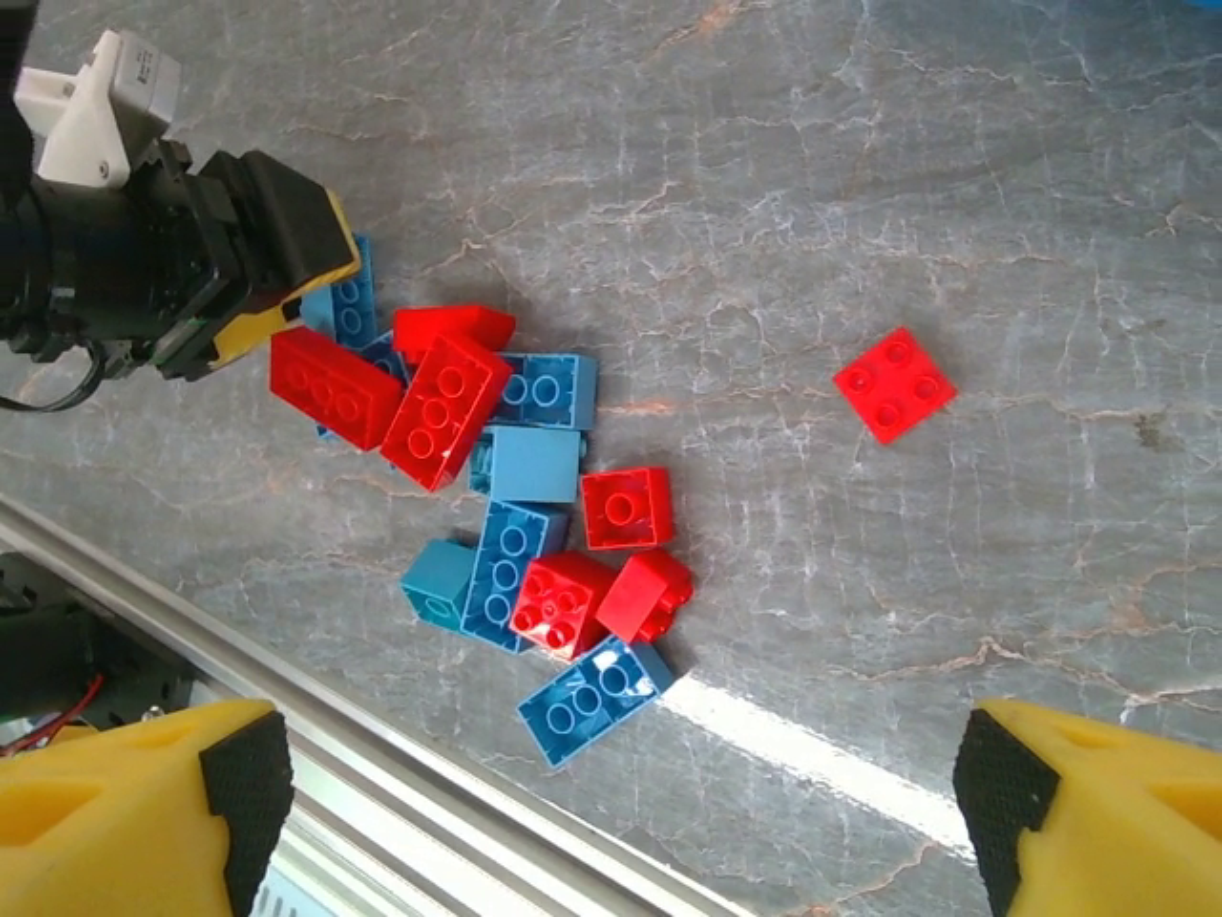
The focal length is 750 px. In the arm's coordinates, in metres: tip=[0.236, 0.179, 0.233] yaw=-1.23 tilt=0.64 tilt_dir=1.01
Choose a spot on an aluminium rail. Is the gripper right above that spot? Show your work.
Aluminium rail: at (289, 669)
Spot straight below the gripper: (858, 559)
Error right in the picture ≈ -0.305 m
Error up in the picture ≈ -0.073 m
Picture right, in the arm's axes = (cos(yaw), sin(yaw)) = (cos(-1.23), sin(-1.23)) = (0.334, -0.942)
Picture up, in the arm's axes = (-sin(yaw), cos(yaw)) = (0.942, 0.334)
Move = error right * picture right + error up * picture up = -0.305 * (0.334, -0.942) + (-0.073) * (0.942, 0.334) = (-0.171, 0.263) m
New position = tip + move = (0.236, 0.179) + (-0.171, 0.263) = (0.065, 0.442) m
Length of the move = sqrt((-0.171)^2 + 0.263^2) = 0.314 m
Lined up (within 0.02 m)? 0.314 >= 0.02, so no
